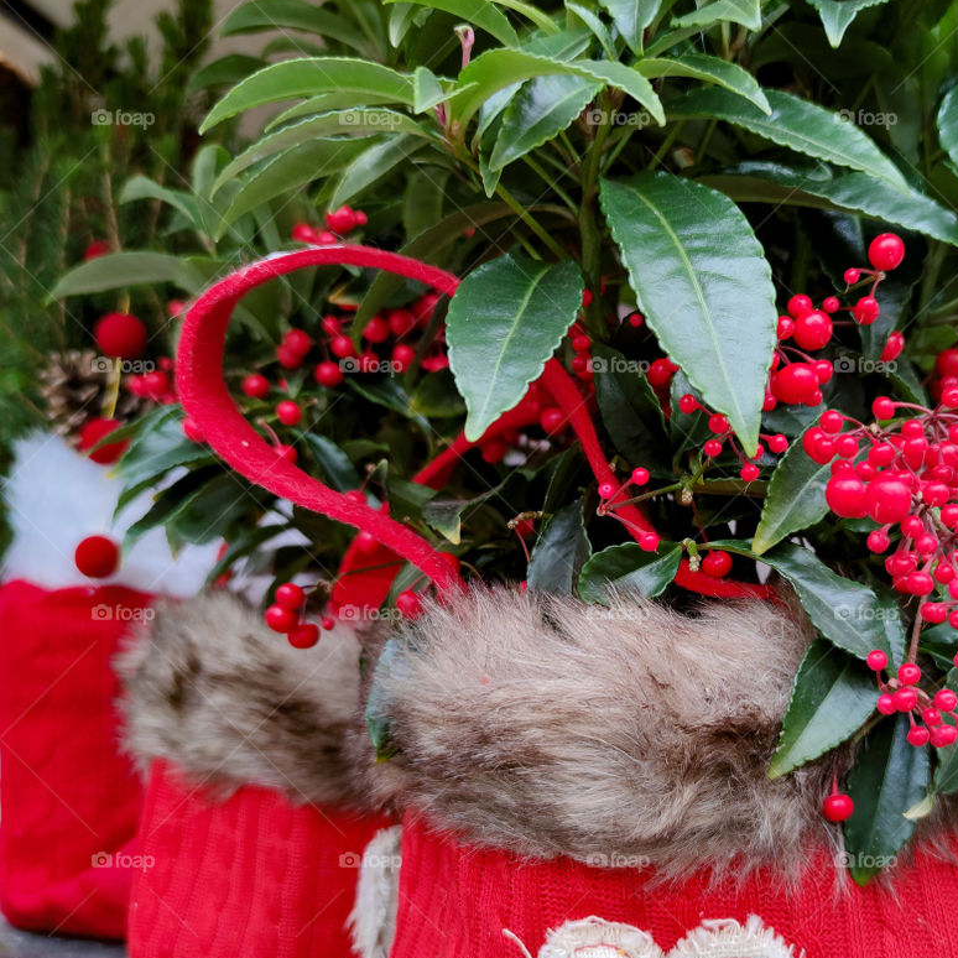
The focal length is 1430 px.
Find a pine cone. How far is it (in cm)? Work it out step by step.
Location: (78, 391)
Opposite edges: (74, 444), (81, 349)
Span in pixels = sqrt((81 - 74)^2 + (444 - 349)^2) = 95 px
Physical span ≈ 4.3 cm
Depth = focal length * physical span / span in pixels = 1430 * 4.3 / 95 = 64.7 cm
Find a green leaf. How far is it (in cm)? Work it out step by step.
Location: (701, 286)
Opposite edges: (646, 175), (754, 451)
Span in pixels = sqrt((754 - 646)^2 + (451 - 175)^2) = 296 px
Physical span ≈ 7.1 cm
Depth = focal length * physical span / span in pixels = 1430 * 7.1 / 296 = 34.3 cm
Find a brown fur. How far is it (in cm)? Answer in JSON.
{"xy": [618, 737], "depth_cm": 36.3}
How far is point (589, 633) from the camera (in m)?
0.371
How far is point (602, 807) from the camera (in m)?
0.362
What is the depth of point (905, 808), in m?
0.367
